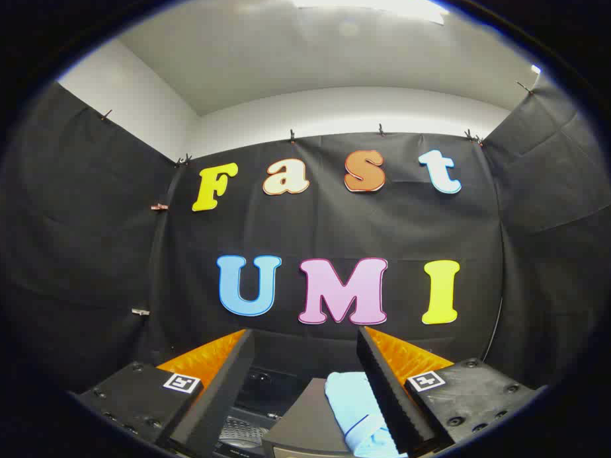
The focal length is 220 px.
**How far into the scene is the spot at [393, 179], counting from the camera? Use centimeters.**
Approximately 93.7 centimeters.

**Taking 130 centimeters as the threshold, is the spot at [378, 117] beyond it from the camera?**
Yes.

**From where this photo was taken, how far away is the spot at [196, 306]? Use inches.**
It's about 37.1 inches away.

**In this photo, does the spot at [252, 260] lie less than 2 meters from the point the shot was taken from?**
Yes.

